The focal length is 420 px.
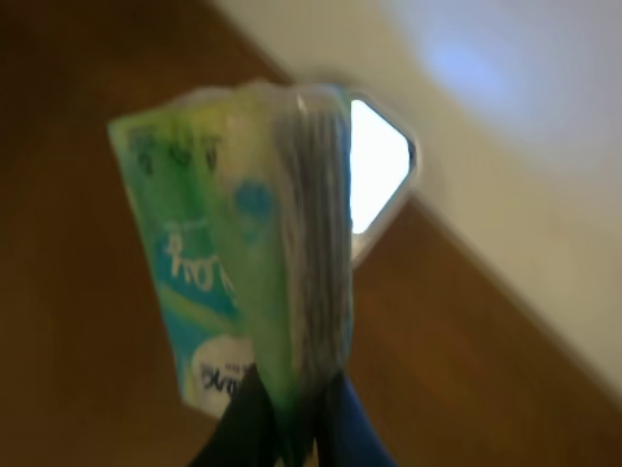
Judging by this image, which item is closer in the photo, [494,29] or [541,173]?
[494,29]

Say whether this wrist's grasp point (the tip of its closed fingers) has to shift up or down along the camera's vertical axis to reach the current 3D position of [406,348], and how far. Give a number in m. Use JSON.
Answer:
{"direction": "down", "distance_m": 0.074}

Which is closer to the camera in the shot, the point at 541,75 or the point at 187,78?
the point at 541,75

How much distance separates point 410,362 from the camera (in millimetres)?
400

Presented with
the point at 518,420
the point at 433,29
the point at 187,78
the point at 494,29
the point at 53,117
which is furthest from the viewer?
the point at 518,420

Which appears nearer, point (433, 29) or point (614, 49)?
point (614, 49)

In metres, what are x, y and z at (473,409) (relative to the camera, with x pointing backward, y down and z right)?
(-0.413, 0.170, 0.157)

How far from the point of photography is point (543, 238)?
387 mm

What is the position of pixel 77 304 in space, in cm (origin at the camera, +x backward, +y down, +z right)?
(-30.8, 5.3, -17.6)

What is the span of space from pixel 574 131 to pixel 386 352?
0.768 ft

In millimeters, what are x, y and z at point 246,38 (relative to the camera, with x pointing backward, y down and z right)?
(-427, -200, -66)

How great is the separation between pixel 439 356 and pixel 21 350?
35.6 centimetres

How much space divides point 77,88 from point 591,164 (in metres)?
0.411

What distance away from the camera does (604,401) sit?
1.569ft

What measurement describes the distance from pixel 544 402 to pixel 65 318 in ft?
1.524

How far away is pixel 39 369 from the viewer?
28.8 cm

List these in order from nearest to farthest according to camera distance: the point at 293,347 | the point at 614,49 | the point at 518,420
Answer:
the point at 293,347 → the point at 614,49 → the point at 518,420

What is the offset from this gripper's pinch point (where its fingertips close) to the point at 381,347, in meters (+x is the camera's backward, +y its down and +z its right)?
(-0.298, 0.071, 0.069)

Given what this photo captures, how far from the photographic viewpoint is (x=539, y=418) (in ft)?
1.442

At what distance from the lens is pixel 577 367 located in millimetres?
475

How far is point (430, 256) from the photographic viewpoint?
1.445 ft

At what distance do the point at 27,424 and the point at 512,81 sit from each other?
412 millimetres

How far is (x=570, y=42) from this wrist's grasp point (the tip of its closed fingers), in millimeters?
277

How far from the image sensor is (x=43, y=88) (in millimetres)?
339

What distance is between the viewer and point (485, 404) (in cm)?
42.0

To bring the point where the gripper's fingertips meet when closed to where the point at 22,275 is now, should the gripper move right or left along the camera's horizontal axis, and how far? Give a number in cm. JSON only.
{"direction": "left", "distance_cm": 20.8}
